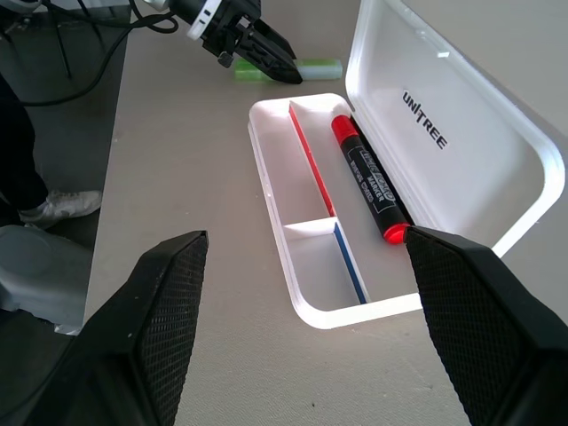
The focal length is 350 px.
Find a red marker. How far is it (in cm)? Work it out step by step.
Position in the image: (389, 217)
Edge pixels: (358, 185), (381, 173)
Size in the image = sqrt((381 - 358)**2 + (185 - 173)**2) = 26 px
True size ~ 1.8 cm
Distance = focal length * true size / size in the image = 350 * 1.8 / 26 = 24.2 cm
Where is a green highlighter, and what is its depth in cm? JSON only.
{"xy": [312, 68], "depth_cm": 34.1}
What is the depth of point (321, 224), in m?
0.23
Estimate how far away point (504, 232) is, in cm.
16.0
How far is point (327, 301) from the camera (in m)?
0.21
